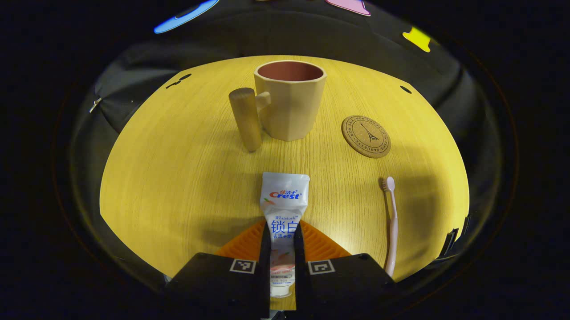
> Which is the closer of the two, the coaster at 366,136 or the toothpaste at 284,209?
It looks like the toothpaste is nearer.
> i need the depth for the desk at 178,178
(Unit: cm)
Depth: 17 centimeters.
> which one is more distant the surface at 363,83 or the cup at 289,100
The surface at 363,83 sits farther back.
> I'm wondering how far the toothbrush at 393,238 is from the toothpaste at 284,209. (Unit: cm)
Roughly 16 centimeters.
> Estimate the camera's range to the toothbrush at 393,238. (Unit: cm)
It's about 13 centimeters away.
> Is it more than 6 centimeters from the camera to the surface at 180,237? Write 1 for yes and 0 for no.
1
